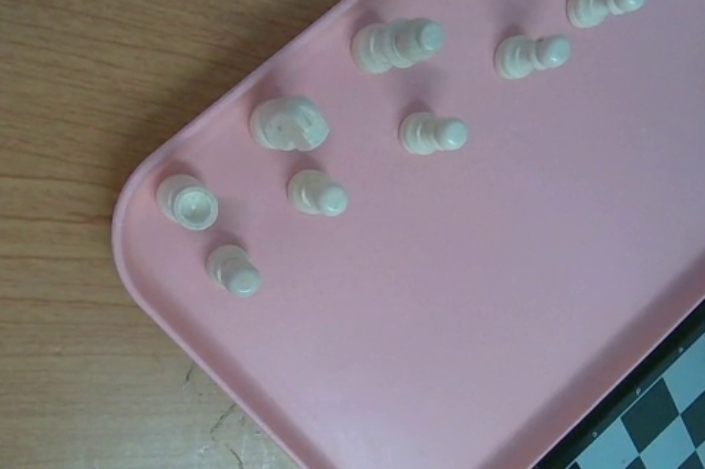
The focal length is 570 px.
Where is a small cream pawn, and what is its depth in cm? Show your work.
Position in the image: (521, 56)
Edges: (495, 56), (569, 56)
Apparent size = 569 - 495 = 74 px
Physical size ≈ 2.8 cm
Distance from the camera = focal length · physical size / apparent size = 570 · 2.8 / 74 = 21.6 cm
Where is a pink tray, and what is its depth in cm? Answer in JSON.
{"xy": [430, 333], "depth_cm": 24.8}
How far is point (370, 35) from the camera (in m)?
0.193
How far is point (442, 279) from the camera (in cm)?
24.3
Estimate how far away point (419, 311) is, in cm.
24.3
